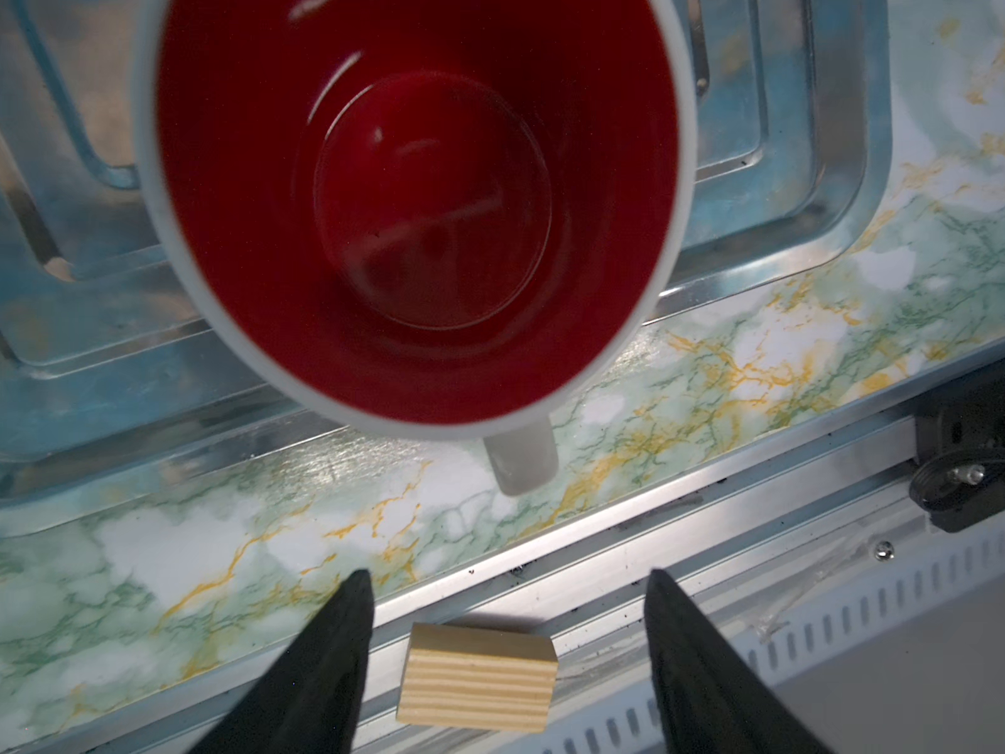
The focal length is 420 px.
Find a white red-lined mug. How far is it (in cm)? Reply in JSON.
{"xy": [415, 171], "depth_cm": 13.1}
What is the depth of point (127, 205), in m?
0.127
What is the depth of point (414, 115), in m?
0.128
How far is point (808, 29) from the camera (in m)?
0.154
